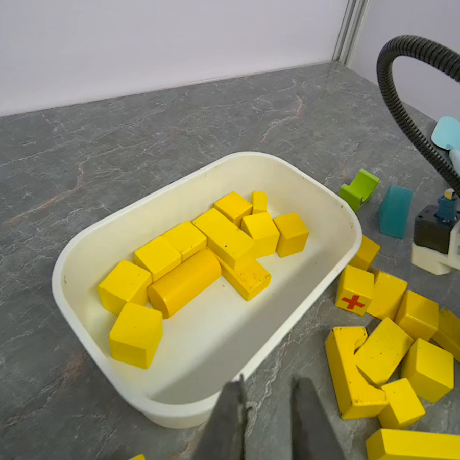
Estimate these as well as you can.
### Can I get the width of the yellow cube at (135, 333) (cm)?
Approximately 3.5 centimetres.

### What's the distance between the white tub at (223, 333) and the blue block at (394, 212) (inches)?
It comes to 9.7 inches.

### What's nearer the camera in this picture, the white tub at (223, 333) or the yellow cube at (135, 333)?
The closer one is the yellow cube.

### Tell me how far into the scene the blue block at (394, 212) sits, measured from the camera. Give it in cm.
It's roughly 41.6 centimetres from the lens.

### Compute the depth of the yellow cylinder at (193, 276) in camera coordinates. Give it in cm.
The yellow cylinder at (193, 276) sits about 30.1 centimetres away.

